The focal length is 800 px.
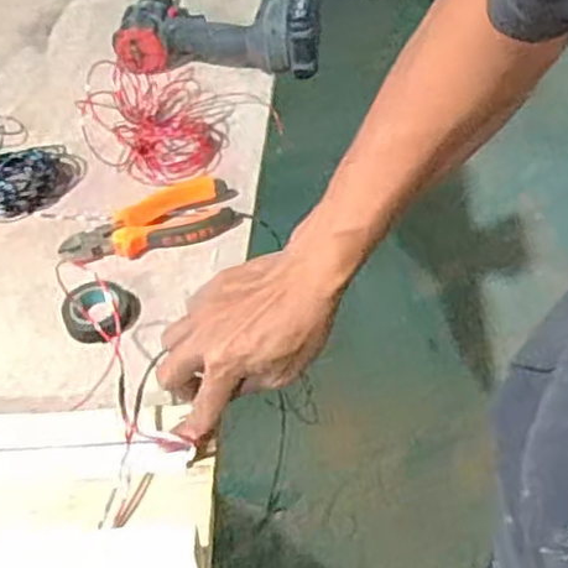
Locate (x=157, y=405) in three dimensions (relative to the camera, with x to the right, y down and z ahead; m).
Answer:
(-0.091, 0.085, 0.609)

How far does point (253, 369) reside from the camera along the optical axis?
1.770 feet

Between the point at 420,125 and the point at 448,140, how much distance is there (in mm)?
19

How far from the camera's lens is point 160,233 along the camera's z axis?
73.0 cm

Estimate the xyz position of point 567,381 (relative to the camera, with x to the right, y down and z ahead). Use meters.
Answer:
(0.120, 0.040, 0.342)

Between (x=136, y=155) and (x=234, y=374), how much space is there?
0.353 m

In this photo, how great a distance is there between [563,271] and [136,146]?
1.440m

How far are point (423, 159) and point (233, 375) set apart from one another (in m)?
0.192

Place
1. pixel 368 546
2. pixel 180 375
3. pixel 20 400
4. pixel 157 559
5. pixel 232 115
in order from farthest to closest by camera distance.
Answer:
pixel 368 546 → pixel 232 115 → pixel 20 400 → pixel 180 375 → pixel 157 559

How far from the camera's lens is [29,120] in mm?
893

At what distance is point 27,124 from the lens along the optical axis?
88.6 cm

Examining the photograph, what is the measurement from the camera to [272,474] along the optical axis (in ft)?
5.277

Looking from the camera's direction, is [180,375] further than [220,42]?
No

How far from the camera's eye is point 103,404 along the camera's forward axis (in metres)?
0.628

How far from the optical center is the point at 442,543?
1470mm

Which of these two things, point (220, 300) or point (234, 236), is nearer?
point (220, 300)

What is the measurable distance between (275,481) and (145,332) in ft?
3.191

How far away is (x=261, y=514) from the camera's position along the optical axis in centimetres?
153.8

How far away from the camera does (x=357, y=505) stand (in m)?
1.551

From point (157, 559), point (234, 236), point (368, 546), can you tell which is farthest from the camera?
point (368, 546)

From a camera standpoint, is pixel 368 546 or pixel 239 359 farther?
pixel 368 546

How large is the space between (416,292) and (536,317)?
1.012 feet

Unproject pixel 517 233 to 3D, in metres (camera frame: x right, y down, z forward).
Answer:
(0.581, -0.128, 1.952)
